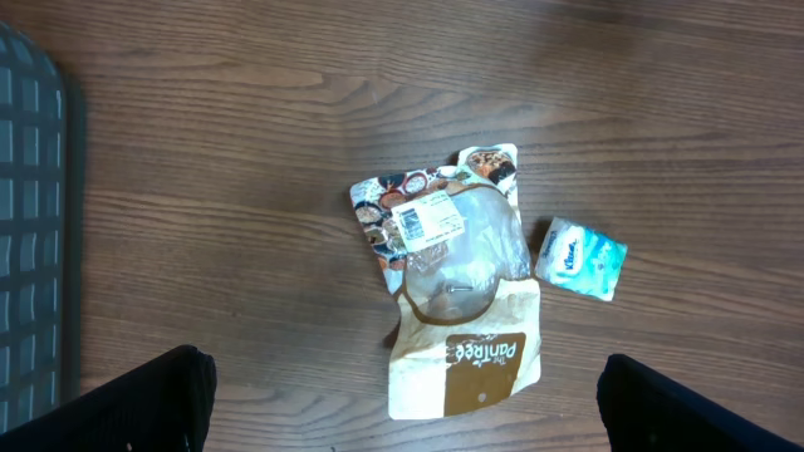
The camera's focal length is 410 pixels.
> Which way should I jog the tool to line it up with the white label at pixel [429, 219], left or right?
Right
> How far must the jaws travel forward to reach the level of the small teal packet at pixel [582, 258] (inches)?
9 inches
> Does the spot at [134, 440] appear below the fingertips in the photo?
Yes
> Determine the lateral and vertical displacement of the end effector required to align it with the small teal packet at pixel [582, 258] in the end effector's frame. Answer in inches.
Right: 6 inches and down: 4 inches
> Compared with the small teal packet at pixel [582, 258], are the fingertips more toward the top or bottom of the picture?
Bottom
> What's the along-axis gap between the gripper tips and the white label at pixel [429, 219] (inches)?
9 inches
